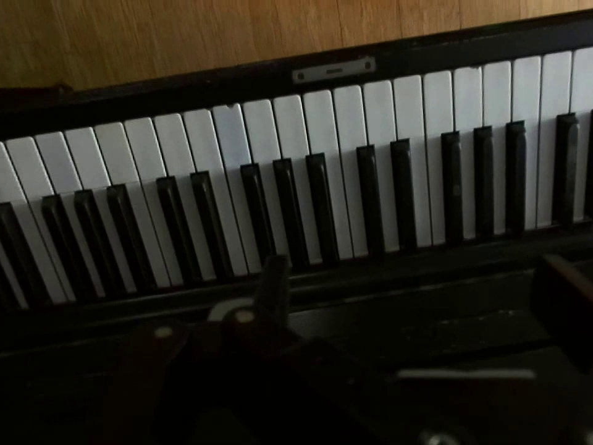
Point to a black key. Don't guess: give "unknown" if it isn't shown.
(259, 209)
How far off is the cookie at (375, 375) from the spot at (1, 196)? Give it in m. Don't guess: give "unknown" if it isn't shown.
unknown
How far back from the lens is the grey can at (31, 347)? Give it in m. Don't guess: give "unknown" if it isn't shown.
unknown
